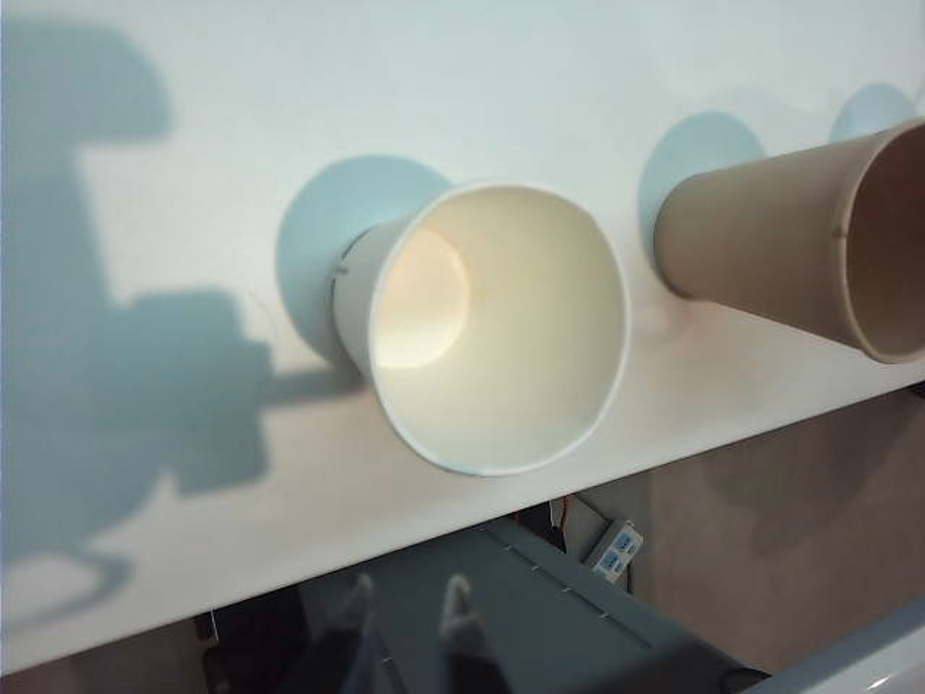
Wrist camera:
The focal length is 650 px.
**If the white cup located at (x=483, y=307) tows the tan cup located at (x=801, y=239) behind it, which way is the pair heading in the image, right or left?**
left

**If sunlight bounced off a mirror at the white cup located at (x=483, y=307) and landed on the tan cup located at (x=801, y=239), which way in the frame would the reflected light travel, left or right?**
right

